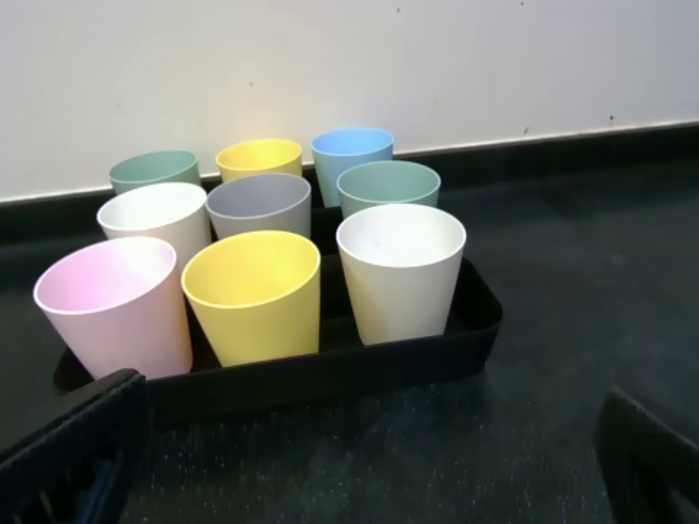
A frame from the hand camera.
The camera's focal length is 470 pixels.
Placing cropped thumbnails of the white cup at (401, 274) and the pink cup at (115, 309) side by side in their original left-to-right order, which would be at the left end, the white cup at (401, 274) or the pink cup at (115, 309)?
The pink cup

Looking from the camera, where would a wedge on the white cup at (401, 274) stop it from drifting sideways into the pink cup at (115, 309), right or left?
Left

